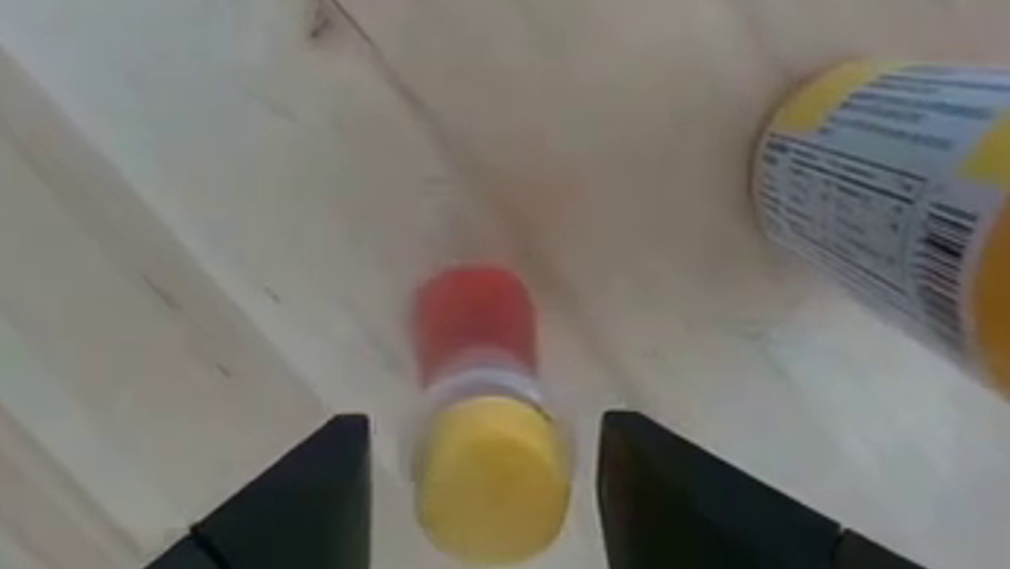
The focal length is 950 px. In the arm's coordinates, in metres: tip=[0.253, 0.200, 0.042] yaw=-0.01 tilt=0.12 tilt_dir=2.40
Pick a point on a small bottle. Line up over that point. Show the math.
Small bottle: at (483, 453)
Going straight down, the gripper lands at: (509, 465)
Error right in the image ≈ -0.003 m
Error up in the image ≈ 0.006 m
Image right, in the arm's axes = (cos(yaw), sin(yaw)) = (cos(-0.01), sin(-0.01)) = (1.000, -0.010)
Image up, in the arm's axes = (-sin(yaw), cos(yaw)) = (0.010, 1.000)
Move = error right × image right + error up × image up = -0.003 × (1.000, -0.010) + 0.006 × (0.010, 1.000) = (-0.003, 0.006) m
New position = tip + move = (0.253, 0.200) + (-0.003, 0.006) = (0.250, 0.206) m
Length of the move = √((-0.003)² + 0.006²) = 0.007 m
Lined up already (within 0.02 m)? 0.007 < 0.02, so yes
